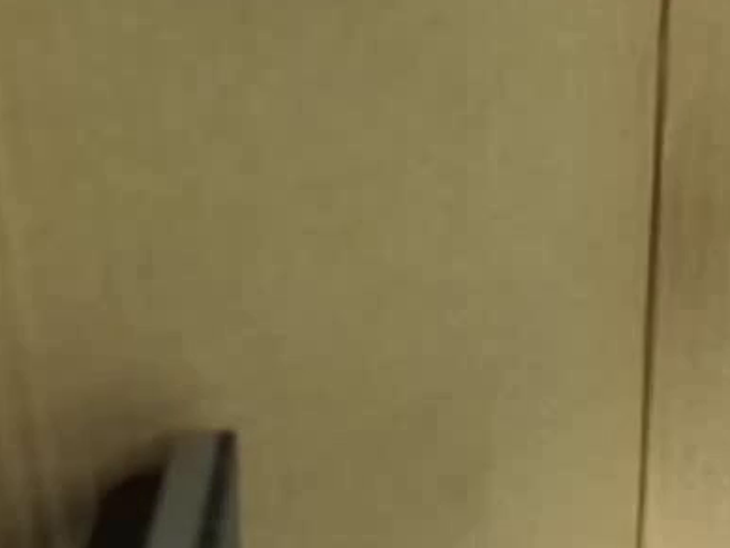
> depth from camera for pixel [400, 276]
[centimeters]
18.2 centimeters.
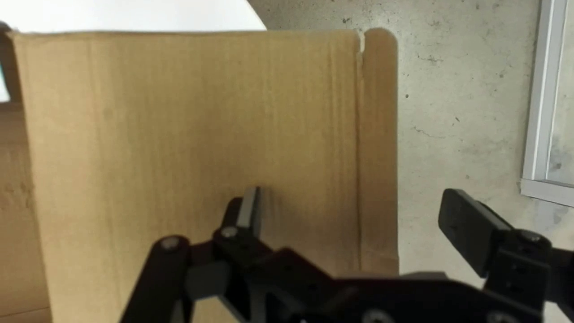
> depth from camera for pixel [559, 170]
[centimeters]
136.8 centimeters.
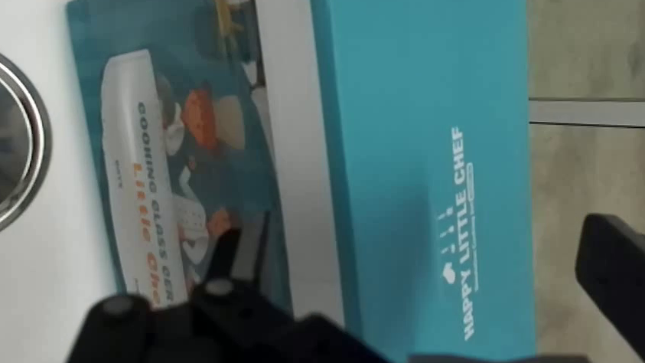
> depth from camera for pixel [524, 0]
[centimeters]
24.7 centimeters.
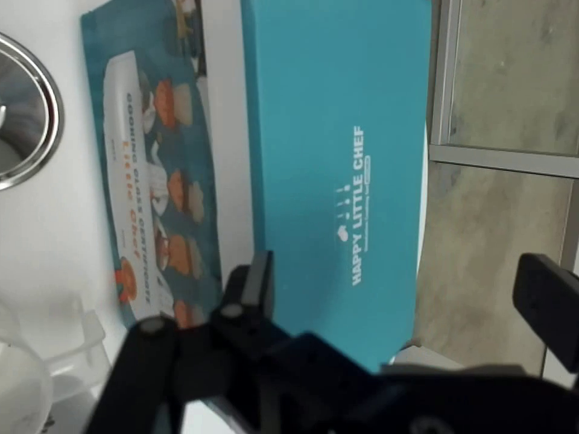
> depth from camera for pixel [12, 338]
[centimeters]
23.6 centimeters.
